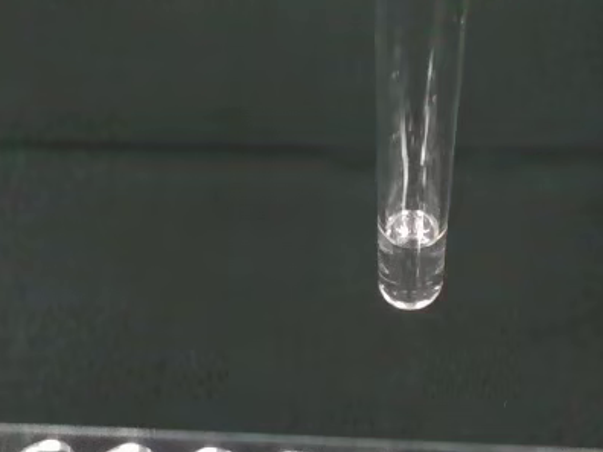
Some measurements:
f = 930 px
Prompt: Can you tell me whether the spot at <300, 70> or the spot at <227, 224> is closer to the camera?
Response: the spot at <227, 224>

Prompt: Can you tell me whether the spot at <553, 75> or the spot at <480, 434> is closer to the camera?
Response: the spot at <480, 434>

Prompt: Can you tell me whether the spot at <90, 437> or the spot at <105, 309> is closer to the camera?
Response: the spot at <90, 437>

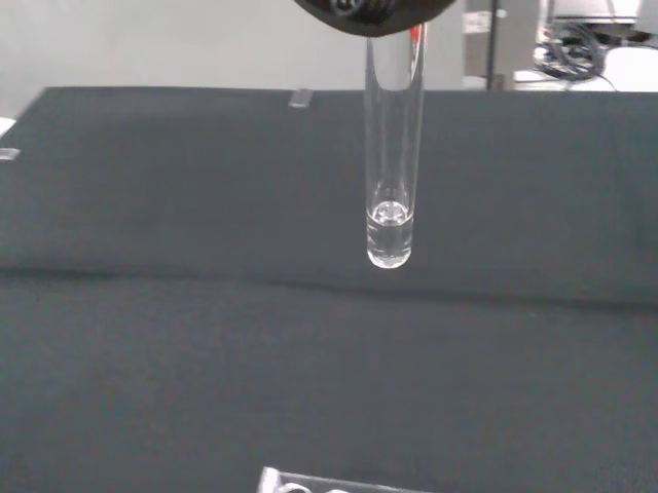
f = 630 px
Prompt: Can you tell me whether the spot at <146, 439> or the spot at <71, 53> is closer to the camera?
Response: the spot at <146, 439>

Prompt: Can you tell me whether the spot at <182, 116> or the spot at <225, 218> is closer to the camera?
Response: the spot at <225, 218>

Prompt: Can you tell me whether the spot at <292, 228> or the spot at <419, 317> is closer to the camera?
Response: the spot at <419, 317>

